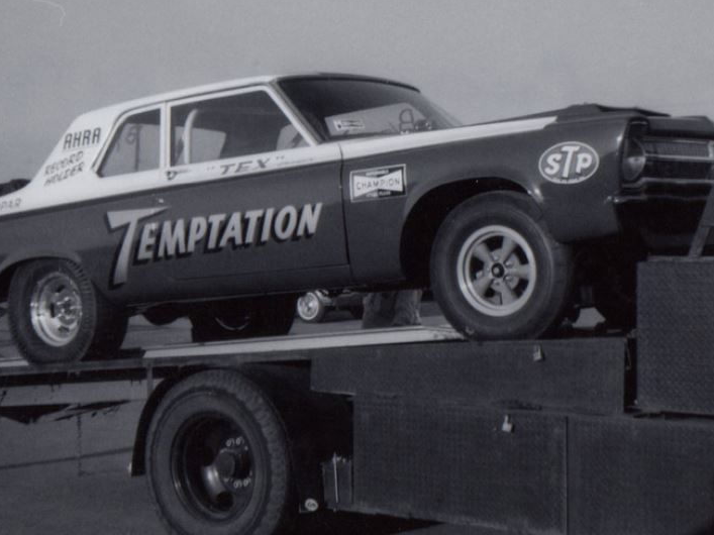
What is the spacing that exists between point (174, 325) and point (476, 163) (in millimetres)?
15314

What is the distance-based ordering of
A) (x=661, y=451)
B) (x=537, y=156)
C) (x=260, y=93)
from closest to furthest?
(x=661, y=451) < (x=537, y=156) < (x=260, y=93)

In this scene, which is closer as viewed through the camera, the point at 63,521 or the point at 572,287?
the point at 572,287

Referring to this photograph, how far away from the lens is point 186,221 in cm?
622

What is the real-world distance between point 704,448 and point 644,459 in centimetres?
24

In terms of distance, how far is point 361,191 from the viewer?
18.5 feet

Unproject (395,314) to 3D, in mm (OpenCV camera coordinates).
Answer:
(284, 349, 8898)

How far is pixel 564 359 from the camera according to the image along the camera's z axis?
15.0 ft

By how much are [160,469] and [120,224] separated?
141cm

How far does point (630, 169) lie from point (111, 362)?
292cm

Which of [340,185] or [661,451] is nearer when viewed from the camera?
[661,451]

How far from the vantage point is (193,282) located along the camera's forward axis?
6237mm

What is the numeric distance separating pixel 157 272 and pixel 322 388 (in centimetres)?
140

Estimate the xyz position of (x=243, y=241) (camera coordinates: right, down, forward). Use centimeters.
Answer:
(-57, -13, 599)

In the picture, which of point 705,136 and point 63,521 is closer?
point 705,136

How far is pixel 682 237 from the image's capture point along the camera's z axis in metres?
5.09

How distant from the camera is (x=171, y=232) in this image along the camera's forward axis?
20.6 ft

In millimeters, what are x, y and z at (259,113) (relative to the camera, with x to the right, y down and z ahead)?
(-516, -811, 6295)

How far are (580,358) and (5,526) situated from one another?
11.7 ft

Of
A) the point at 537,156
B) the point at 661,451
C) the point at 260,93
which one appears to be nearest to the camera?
the point at 661,451

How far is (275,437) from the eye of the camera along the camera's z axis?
17.8 ft

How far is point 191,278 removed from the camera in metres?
6.24

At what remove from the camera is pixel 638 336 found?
4.33 meters
